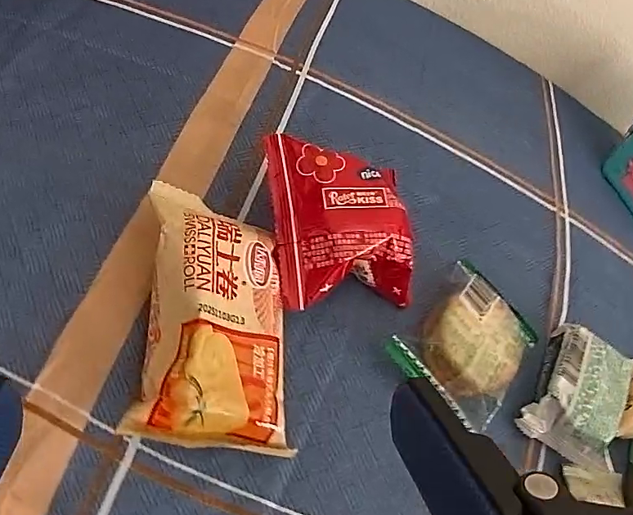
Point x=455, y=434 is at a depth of 9.0 cm.
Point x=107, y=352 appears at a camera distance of 18.4 cm.
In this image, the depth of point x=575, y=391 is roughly 22.9 cm.
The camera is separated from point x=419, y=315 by 24.4 cm.
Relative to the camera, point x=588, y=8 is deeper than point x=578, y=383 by 10.9 cm.
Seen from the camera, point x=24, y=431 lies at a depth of 15.8 cm.
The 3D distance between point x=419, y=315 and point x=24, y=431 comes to 18.4 cm.
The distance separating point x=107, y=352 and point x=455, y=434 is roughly 14.4 cm.
